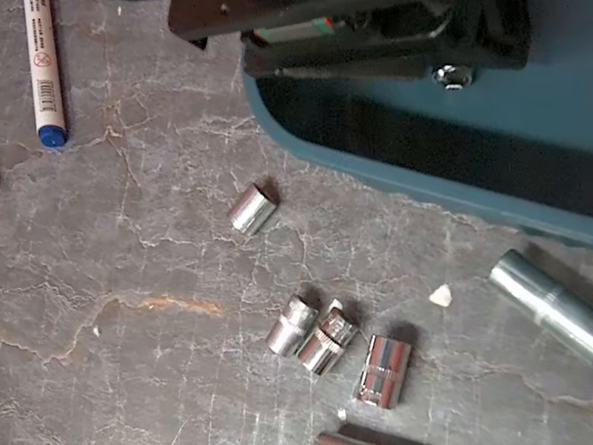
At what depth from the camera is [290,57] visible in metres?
0.204

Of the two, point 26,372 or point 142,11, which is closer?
point 26,372

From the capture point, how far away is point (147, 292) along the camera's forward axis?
32.0 centimetres

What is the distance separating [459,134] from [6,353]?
0.285 m

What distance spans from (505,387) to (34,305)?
0.275m

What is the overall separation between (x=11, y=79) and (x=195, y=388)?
25.5cm

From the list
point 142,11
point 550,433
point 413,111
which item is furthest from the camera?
point 142,11

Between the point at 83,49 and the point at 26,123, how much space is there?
0.191 ft

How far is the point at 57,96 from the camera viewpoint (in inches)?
15.35

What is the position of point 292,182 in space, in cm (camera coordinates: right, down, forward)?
(-0.1, -1.6, 29.3)

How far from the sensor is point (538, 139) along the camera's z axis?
0.235 m

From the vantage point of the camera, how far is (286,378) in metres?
0.265

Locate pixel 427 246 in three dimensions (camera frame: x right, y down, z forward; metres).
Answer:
(0.056, 0.010, 0.250)

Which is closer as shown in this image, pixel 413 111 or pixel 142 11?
pixel 413 111

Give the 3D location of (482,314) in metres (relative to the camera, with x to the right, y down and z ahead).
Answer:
(0.074, 0.034, 0.230)

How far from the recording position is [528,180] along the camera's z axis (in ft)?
0.762

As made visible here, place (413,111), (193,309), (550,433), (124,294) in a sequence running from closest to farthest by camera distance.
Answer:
(550,433) < (413,111) < (193,309) < (124,294)

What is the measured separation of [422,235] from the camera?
0.252 meters

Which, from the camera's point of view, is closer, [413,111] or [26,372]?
[413,111]

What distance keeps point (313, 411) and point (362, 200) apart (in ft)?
0.297

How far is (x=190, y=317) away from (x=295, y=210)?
0.074 metres

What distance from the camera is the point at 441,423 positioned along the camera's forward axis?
0.738 feet

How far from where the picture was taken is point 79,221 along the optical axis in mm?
360
